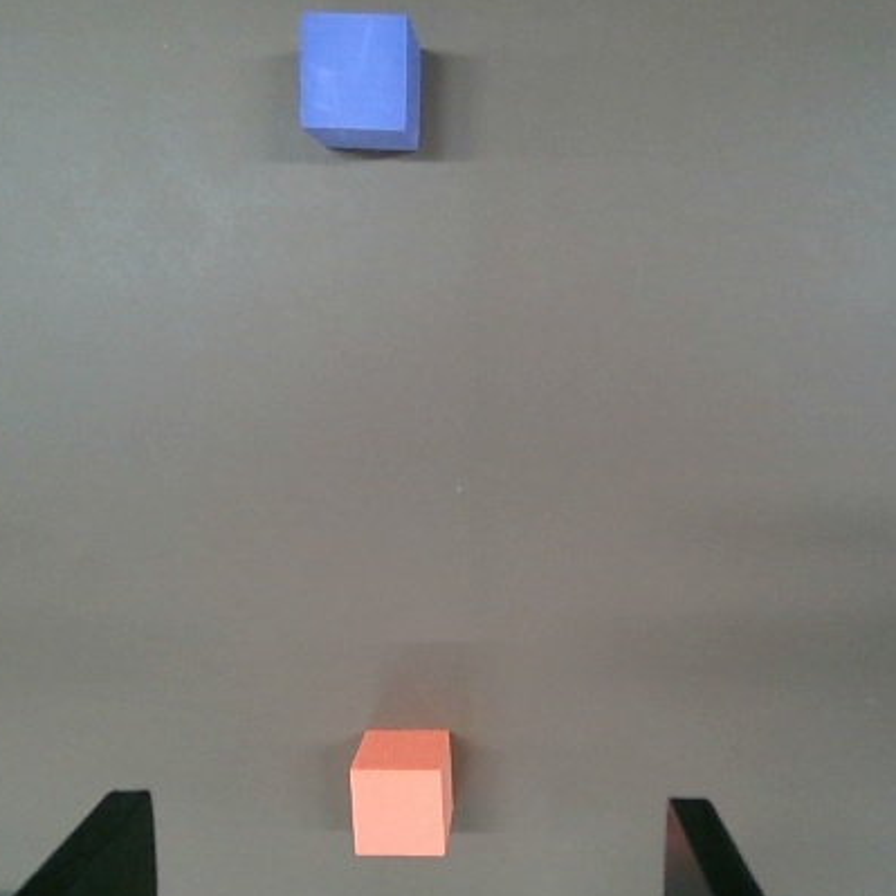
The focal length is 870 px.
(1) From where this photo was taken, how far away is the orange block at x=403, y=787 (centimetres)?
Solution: 56.9
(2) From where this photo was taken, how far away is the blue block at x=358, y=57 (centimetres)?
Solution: 47.6
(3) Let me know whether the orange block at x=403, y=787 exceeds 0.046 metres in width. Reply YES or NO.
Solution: YES
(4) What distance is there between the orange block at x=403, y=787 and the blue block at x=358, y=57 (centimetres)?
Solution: 44.2
